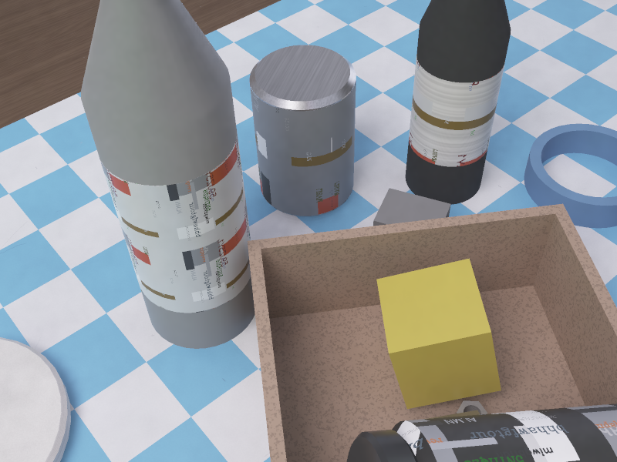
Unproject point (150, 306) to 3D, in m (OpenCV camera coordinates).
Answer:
(-0.101, 0.048, 0.477)

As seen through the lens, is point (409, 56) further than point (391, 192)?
Yes

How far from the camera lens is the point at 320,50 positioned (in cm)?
53.0

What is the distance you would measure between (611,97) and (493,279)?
0.26 meters

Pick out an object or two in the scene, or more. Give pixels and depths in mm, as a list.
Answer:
- block [438,334]: 412 mm
- can [305,128]: 503 mm

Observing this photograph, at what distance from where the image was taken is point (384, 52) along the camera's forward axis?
717mm

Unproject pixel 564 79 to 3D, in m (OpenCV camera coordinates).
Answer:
(0.234, -0.139, 0.680)

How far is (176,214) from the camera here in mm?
398

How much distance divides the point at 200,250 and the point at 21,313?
6.78 inches

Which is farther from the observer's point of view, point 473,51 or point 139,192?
point 473,51

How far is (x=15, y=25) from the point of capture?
2185 mm

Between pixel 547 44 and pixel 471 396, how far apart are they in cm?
40.6

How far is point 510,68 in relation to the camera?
27.33 inches

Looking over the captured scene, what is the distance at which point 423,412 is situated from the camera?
0.45 meters

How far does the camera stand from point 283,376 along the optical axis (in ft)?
1.55

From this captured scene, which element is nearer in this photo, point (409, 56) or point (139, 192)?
point (139, 192)

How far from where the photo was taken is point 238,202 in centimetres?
42.8
